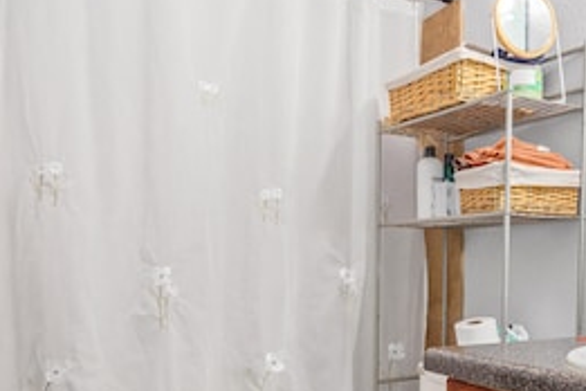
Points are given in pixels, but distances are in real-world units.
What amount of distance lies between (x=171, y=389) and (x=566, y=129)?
1.21 meters

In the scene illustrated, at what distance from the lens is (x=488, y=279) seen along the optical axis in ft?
6.03

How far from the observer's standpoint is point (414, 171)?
7.11ft

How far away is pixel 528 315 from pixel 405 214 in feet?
2.03

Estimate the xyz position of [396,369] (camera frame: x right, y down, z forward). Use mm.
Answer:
(321, 544, 2021)

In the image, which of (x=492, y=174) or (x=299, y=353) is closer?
(x=492, y=174)

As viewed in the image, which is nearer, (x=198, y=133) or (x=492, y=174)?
(x=492, y=174)

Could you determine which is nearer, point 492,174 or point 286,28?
point 492,174

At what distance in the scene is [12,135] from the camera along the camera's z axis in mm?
1824

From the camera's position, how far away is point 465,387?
0.97 metres

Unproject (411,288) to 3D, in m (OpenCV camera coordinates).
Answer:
(0.38, 0.29, 2.06)

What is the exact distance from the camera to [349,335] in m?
1.95

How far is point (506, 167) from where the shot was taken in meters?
1.42

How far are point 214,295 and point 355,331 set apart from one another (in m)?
0.41

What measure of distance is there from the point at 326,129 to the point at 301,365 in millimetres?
690

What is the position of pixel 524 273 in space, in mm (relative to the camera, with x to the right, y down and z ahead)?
(609, 202, 1664)

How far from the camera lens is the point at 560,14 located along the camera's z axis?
1612mm

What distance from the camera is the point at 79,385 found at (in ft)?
5.79

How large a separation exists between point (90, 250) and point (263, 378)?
0.55 m

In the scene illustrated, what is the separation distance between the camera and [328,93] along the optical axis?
6.67ft

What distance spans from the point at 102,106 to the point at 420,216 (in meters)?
0.86
